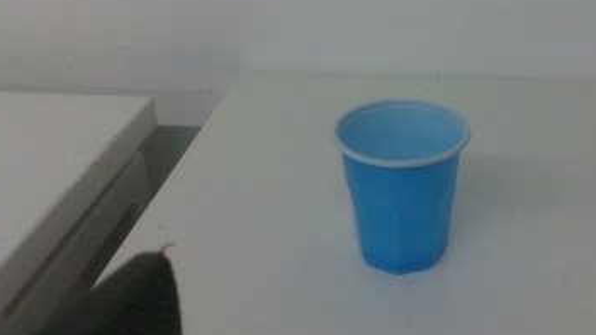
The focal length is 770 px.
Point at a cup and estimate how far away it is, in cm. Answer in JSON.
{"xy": [401, 187], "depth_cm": 37.2}
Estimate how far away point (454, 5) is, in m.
0.622
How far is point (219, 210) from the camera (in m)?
0.466
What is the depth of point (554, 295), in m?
0.394
